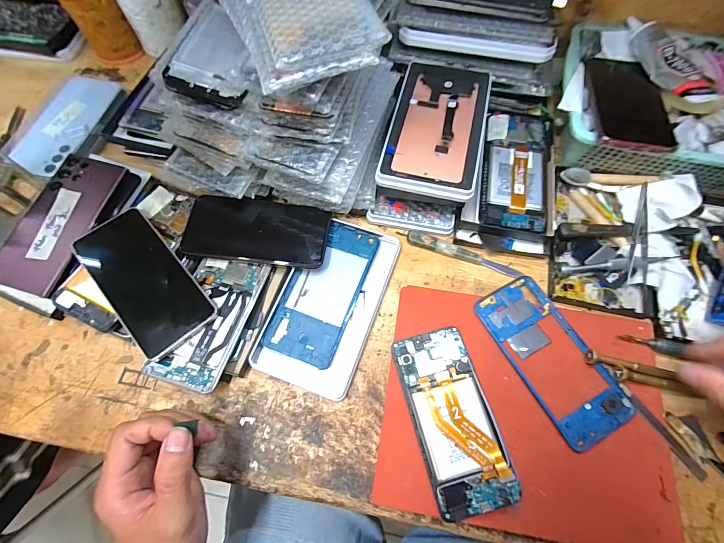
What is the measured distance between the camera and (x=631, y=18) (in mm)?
407

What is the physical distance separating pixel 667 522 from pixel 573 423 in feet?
0.312

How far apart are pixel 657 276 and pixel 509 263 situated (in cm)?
14.0

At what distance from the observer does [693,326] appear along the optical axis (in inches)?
13.97

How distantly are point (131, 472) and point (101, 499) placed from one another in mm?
21

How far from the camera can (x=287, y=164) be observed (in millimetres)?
327

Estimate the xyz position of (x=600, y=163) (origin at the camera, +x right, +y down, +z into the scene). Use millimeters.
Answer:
(275, -124, 401)

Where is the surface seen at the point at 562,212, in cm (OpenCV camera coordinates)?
(23.4, -6.9, 40.6)

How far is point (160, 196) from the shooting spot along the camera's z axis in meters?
0.396

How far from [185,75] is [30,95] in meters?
0.358

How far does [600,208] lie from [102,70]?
2.274ft

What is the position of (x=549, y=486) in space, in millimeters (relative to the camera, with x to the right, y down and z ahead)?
(160, 183, 296)

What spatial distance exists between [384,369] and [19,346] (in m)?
0.370

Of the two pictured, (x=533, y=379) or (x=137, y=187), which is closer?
(x=533, y=379)

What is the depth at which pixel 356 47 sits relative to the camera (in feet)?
0.842

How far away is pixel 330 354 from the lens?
1.142ft

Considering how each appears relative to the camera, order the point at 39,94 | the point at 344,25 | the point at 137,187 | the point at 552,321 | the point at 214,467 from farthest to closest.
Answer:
the point at 39,94 > the point at 137,187 > the point at 552,321 > the point at 214,467 > the point at 344,25

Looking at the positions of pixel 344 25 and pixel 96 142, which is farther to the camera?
pixel 96 142

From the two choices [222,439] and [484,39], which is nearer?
[222,439]

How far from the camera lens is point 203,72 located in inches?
12.37

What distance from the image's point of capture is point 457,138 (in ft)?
1.213

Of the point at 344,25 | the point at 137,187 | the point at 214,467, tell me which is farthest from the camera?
the point at 137,187

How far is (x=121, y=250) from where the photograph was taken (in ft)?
1.419
